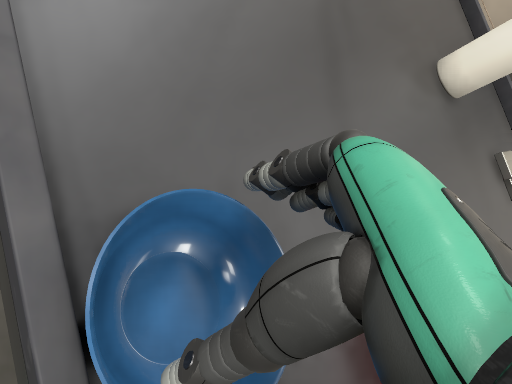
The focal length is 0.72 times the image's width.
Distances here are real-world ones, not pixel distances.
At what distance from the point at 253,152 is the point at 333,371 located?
19.1cm

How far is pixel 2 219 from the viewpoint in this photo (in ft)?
0.59

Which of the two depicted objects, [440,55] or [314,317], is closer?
[314,317]

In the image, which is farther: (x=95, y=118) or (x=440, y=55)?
(x=440, y=55)

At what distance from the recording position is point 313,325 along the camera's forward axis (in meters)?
0.10

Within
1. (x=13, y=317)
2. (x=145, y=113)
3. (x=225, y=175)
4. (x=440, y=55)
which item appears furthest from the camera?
(x=440, y=55)

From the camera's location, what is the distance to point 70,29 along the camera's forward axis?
249 millimetres

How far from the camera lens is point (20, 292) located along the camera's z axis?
16.6 centimetres

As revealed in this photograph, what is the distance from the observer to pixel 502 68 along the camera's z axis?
57.1 centimetres

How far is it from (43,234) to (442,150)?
542 millimetres

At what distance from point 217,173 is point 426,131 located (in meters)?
0.38

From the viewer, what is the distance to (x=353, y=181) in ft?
0.37

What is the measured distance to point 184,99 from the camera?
290mm

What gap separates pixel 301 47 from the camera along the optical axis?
1.342 feet

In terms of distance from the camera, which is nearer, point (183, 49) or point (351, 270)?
point (351, 270)

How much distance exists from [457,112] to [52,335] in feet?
2.21

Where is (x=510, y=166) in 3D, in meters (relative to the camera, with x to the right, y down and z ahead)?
(0.456, -0.046, 0.669)

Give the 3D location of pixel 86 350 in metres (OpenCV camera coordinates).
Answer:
(-0.091, 0.085, 0.200)

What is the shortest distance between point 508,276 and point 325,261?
0.04 meters

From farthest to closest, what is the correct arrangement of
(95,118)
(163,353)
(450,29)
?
1. (450,29)
2. (95,118)
3. (163,353)

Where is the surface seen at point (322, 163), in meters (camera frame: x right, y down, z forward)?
(0.027, -0.011, 0.150)

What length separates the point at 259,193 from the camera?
30.9 cm

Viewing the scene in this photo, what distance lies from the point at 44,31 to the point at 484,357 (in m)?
0.28
